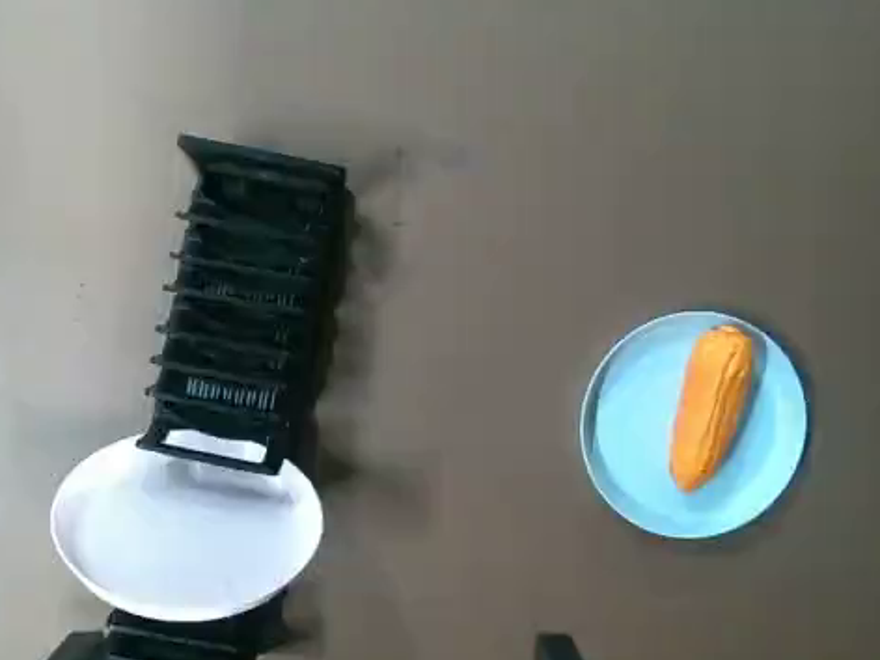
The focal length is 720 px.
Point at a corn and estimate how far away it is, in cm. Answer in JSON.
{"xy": [713, 403], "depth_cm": 55.4}
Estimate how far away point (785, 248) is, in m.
0.58
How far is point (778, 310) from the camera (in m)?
0.59
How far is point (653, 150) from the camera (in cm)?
57.5
